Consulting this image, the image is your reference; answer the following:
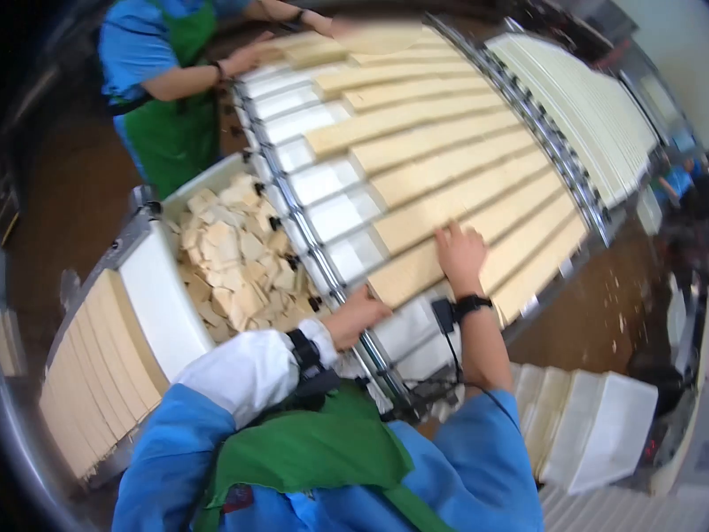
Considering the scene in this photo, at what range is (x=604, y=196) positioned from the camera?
0.841 m

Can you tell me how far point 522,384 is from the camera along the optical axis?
2.750 ft

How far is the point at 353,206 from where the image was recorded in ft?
1.993

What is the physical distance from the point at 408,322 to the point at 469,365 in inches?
7.58

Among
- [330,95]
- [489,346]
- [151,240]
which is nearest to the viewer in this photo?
[489,346]

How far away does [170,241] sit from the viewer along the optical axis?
2.290ft

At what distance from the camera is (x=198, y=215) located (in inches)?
30.65

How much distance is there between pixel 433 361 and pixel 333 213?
395 millimetres

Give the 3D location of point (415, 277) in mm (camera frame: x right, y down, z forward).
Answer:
(122, 24, 538)

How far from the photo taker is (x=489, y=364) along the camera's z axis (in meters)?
0.371

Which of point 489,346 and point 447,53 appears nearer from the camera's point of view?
point 489,346

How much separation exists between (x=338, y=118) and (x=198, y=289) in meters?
0.593

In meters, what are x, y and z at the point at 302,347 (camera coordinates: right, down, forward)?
(-0.074, 0.112, 0.362)

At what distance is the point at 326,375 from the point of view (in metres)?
0.385

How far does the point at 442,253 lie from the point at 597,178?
3.629 ft

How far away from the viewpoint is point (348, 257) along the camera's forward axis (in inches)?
22.91

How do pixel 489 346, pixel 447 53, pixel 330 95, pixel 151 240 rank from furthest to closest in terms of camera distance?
pixel 447 53
pixel 330 95
pixel 151 240
pixel 489 346

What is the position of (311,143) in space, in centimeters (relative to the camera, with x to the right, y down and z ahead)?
(-10.7, -28.7, 59.4)

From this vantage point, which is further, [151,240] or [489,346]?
[151,240]

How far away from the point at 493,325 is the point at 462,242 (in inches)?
6.78

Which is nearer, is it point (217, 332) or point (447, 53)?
point (217, 332)

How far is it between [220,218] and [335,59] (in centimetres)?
58.3

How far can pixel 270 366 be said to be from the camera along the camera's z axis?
12.45 inches
